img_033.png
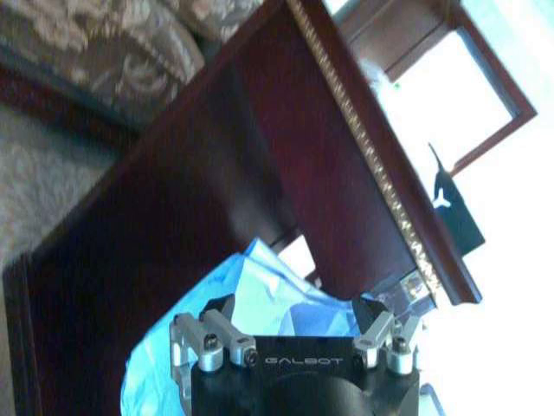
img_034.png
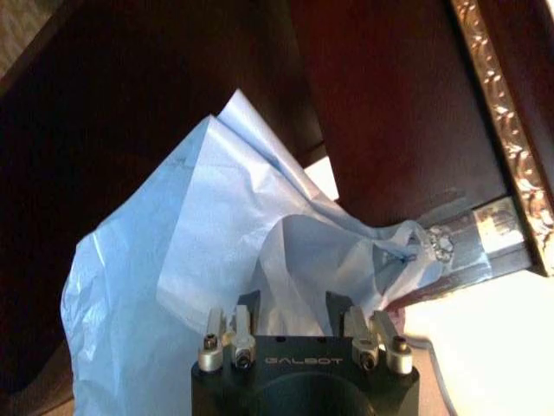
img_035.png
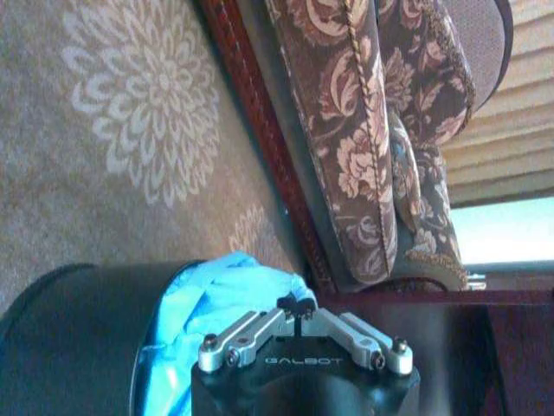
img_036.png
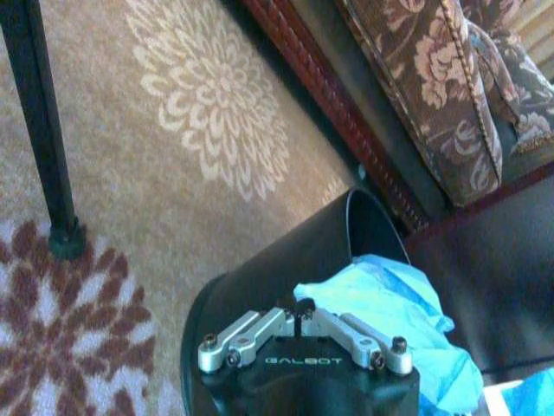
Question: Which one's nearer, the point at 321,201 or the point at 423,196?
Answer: point at 321,201

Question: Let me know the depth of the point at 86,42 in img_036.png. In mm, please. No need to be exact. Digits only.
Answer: 416

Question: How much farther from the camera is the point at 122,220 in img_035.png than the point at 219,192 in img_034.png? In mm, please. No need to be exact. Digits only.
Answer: 314

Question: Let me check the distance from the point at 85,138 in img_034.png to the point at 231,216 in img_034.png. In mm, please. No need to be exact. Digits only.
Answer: 317

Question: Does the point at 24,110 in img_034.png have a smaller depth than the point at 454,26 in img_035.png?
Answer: Yes.

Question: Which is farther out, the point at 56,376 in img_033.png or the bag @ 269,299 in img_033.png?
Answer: point at 56,376 in img_033.png

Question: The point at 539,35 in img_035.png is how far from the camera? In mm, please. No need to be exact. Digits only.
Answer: 1939

